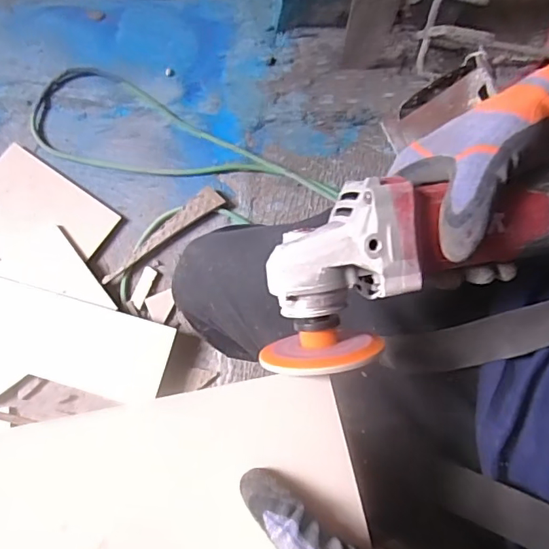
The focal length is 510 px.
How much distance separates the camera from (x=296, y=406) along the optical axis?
30.0cm

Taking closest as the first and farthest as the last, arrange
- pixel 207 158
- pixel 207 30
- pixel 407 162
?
pixel 407 162
pixel 207 158
pixel 207 30

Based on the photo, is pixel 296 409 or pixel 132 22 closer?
pixel 296 409

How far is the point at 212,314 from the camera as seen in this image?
21.22 inches

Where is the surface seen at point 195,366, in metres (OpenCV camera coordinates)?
(-0.105, 0.121, 0.647)

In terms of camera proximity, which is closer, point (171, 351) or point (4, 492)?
point (4, 492)

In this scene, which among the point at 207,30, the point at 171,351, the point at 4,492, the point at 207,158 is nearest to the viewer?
the point at 4,492

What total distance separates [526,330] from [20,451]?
1.089 ft

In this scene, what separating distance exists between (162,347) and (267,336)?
181 mm

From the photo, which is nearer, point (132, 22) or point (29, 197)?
point (29, 197)

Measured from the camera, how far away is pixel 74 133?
2.333 ft

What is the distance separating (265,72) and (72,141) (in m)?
0.304

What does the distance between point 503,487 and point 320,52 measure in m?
0.666

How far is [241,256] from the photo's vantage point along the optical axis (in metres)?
0.531

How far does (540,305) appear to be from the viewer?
1.172 ft

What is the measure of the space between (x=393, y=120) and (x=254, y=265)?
0.365 meters

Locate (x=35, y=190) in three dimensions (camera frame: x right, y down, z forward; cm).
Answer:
(-33.0, -11.5, 67.1)

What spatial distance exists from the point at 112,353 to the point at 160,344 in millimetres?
61

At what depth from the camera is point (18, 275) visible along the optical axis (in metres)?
0.632

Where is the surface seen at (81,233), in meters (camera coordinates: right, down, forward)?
(-0.263, -0.054, 0.665)

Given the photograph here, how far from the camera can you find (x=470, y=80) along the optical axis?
2.194ft

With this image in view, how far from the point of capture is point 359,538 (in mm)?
278

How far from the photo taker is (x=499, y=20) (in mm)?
875
